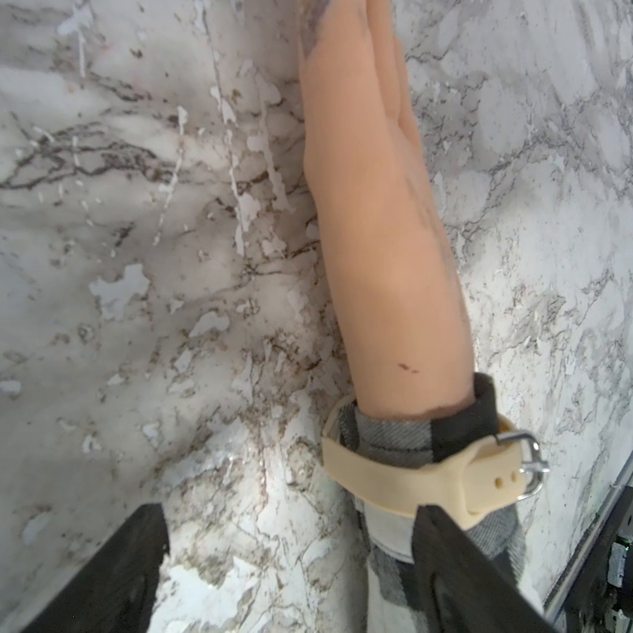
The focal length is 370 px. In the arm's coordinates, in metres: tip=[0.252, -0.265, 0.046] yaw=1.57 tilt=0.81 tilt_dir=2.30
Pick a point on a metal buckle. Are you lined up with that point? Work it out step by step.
Metal buckle: at (534, 465)
Spot straight below the gripper: (226, 479)
Gap right in the image ≈ 0.077 m
Gap up in the image ≈ 0.004 m
Image right, in the arm's axes = (cos(yaw), sin(yaw)) = (cos(1.57), sin(1.57)) = (0.001, 1.000)
Image up, in the arm's axes = (-sin(yaw), cos(yaw)) = (-1.000, 0.001)
Move = gap right × image right + gap up × image up = 0.077 × (0.001, 1.000) + 0.004 × (-1.000, 0.001) = (-0.004, 0.077) m
New position = tip + move = (0.252, -0.265) + (-0.004, 0.077) = (0.248, -0.188) m
Length of the move = √((-0.004)² + 0.077²) = 0.077 m
Lined up (within 0.02 m)? 0.077 ≥ 0.02, so no
